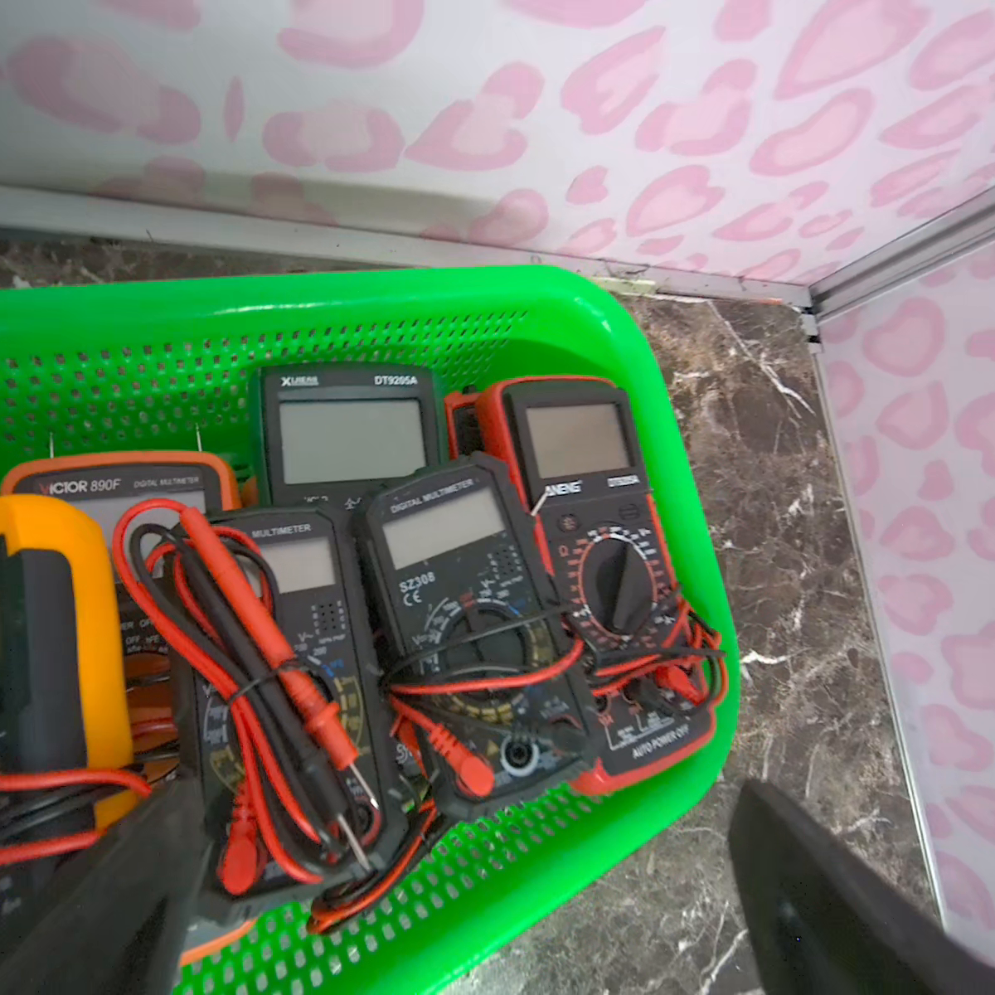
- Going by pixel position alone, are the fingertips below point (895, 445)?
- Yes
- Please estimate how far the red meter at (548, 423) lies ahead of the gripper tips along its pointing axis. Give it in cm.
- 19.8 centimeters
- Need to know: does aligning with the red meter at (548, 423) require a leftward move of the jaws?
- No
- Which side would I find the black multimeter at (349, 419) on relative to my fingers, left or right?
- Left
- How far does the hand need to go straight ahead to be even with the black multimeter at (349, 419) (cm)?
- 17.1 centimeters
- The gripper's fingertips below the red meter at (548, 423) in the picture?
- Yes
